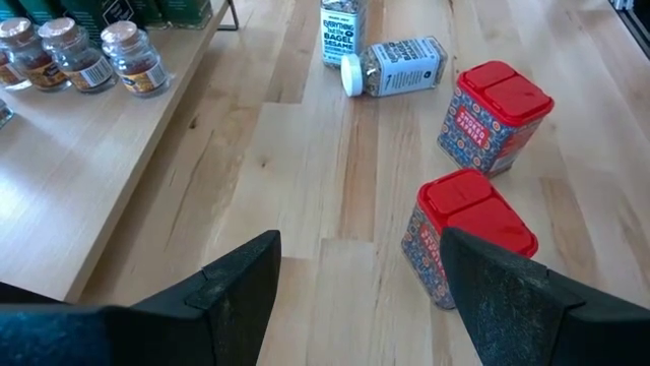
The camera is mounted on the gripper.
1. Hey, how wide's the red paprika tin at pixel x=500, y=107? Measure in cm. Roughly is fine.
roughly 7 cm
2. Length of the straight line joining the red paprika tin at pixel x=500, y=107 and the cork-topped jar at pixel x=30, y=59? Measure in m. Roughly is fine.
roughly 0.41 m
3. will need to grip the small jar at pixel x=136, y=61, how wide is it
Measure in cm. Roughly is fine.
roughly 4 cm
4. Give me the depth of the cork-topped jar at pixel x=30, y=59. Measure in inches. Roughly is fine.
roughly 12 in
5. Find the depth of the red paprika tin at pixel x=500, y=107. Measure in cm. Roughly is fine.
roughly 25 cm
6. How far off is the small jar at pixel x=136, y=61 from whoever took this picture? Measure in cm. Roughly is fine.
roughly 29 cm
